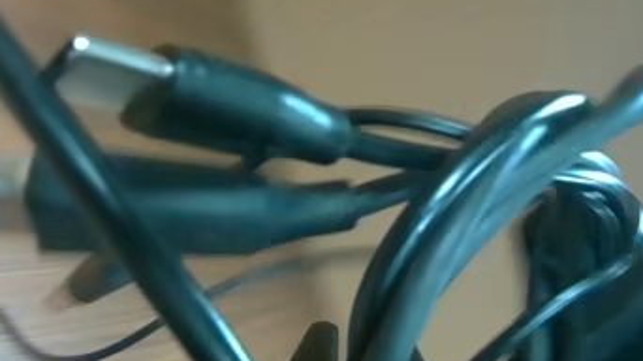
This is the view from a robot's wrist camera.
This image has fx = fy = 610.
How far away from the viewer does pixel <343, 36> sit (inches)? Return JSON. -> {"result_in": 35.6}
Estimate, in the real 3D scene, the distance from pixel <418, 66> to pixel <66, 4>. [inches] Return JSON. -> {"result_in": 18.5}
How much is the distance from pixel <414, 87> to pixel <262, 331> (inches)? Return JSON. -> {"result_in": 15.5}
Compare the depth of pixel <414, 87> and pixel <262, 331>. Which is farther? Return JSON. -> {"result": "pixel <414, 87>"}
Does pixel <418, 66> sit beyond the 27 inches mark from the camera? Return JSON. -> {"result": true}
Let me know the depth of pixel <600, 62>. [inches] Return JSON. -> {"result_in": 29.6}
